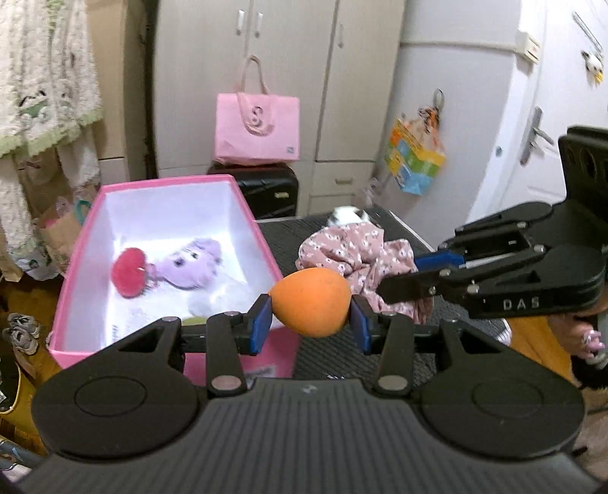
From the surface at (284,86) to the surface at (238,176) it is 42.0 cm.
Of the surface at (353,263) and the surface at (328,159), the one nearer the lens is the surface at (353,263).
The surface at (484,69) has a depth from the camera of 69.4 cm.
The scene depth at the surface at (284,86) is 102.5 cm.
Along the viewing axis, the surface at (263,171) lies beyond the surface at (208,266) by 70.5 cm.
